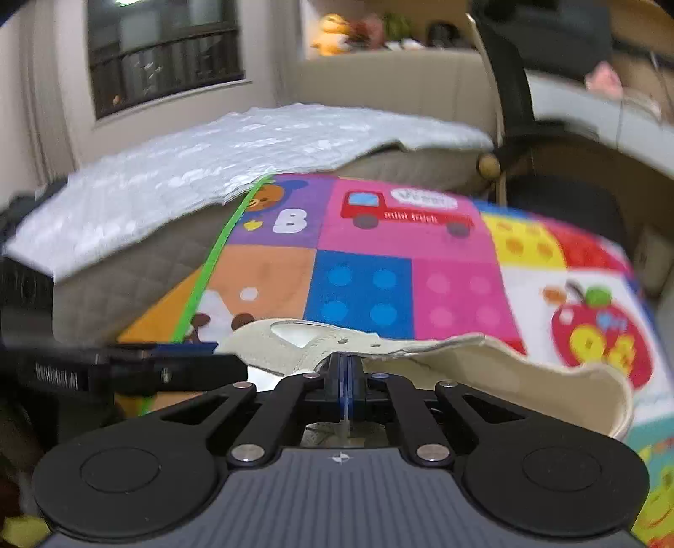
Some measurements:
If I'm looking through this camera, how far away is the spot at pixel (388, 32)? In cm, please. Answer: 143.5 centimetres.
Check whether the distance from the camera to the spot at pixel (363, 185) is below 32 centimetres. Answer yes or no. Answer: No.
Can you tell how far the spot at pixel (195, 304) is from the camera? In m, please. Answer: 0.279 metres.
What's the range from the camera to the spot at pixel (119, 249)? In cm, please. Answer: 44.4 centimetres.
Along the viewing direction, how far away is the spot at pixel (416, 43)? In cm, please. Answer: 125.2 centimetres.
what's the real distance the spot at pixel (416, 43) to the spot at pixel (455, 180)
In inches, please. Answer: 37.7 inches.
